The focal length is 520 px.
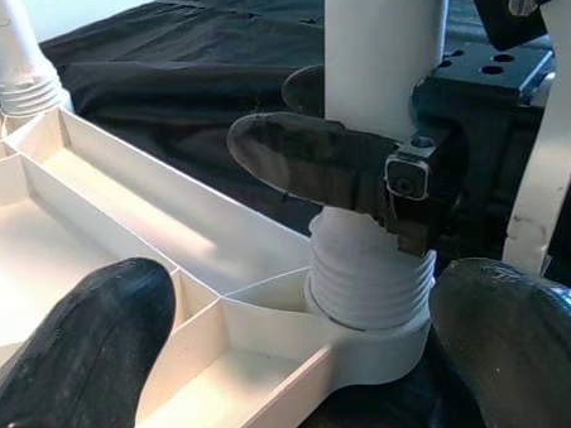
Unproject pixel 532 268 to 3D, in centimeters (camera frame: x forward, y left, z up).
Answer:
(12.7, -5.9, -1.3)

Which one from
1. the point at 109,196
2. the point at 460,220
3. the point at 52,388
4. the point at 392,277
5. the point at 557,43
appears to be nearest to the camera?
the point at 52,388

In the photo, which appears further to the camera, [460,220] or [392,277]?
[392,277]

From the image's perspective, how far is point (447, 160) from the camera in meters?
0.138

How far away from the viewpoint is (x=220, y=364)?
20.7cm

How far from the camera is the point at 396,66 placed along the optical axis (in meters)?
0.148

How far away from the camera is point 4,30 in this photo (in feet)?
1.148

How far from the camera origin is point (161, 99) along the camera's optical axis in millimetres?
404

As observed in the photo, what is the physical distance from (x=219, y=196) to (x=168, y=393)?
104 mm

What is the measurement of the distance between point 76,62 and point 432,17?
46.3 centimetres

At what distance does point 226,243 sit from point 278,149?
0.383ft

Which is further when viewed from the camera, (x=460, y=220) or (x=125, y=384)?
(x=460, y=220)

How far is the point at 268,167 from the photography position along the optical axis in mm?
163

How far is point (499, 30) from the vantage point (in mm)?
126

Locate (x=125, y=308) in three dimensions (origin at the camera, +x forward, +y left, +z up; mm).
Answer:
(79, 25, -15)

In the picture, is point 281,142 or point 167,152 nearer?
point 281,142

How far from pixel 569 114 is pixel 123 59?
487 mm

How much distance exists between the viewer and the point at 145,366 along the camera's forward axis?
0.287 feet

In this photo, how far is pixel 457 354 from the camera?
0.096 meters

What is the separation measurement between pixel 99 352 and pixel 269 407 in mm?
110

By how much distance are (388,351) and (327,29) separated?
0.117 m

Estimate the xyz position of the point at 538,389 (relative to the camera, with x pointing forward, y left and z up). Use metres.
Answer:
(0.071, -0.035, -0.024)

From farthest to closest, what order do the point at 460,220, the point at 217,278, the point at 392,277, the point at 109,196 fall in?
the point at 109,196
the point at 217,278
the point at 392,277
the point at 460,220
